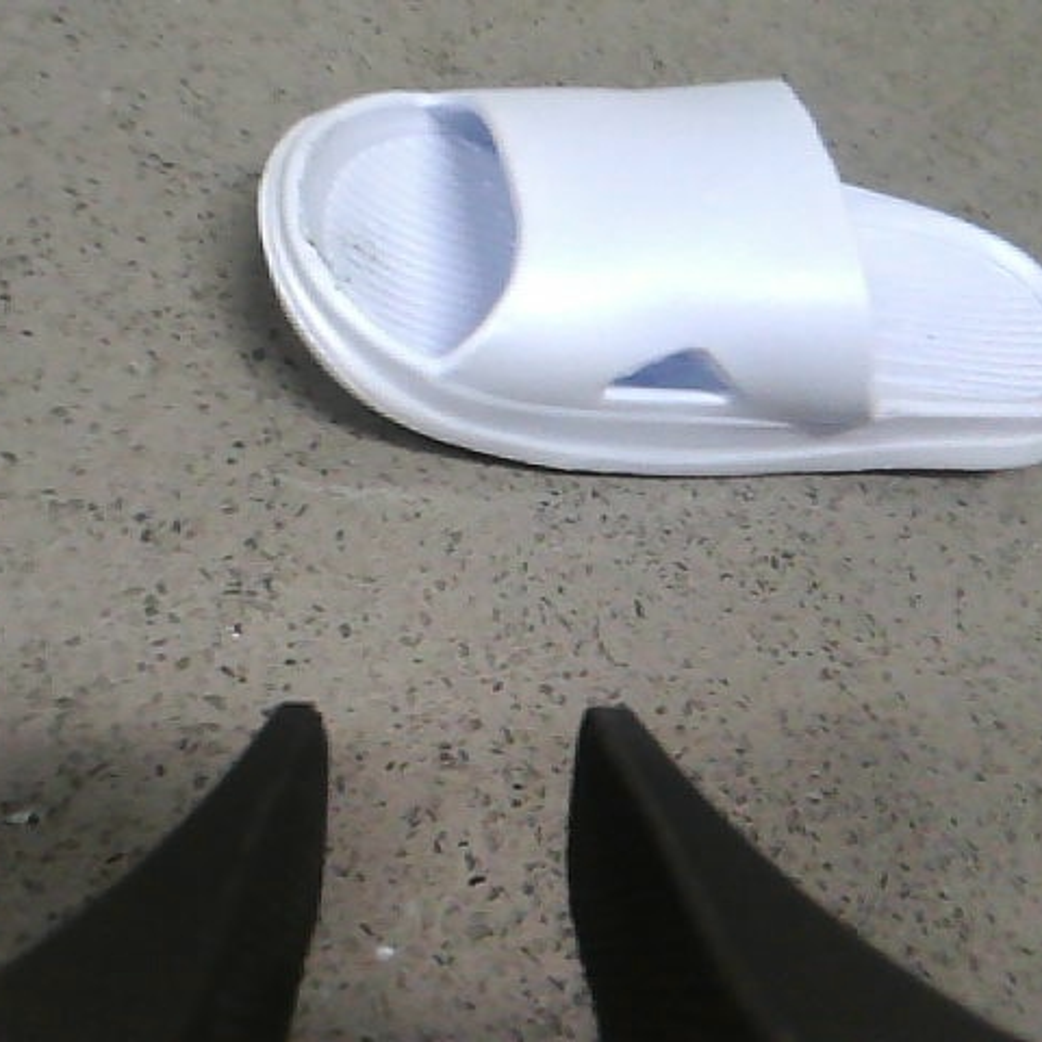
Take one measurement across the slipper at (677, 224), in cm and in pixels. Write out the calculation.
Actual size ~ 9.0 cm
Endpoints: (674, 89), (683, 474)
Size in the image = sqrt((683 - 674)**2 + (474 - 89)**2) = 385 px
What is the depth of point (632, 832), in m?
0.10
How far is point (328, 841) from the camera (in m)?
0.19
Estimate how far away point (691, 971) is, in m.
0.08
